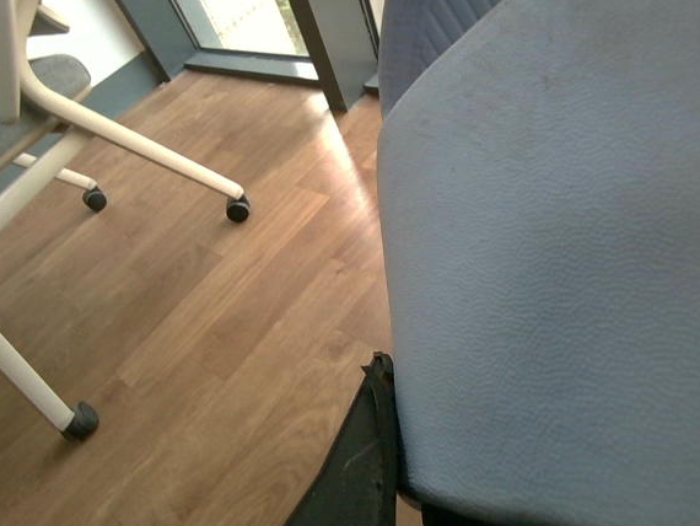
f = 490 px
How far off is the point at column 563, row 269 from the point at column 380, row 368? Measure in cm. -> 3.3 cm
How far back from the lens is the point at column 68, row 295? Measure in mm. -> 1033 mm
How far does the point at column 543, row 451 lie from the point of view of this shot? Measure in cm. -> 6.2 cm
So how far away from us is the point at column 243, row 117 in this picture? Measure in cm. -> 136.2 cm
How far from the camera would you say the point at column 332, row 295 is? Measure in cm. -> 81.8 cm
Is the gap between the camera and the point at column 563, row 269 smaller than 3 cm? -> no
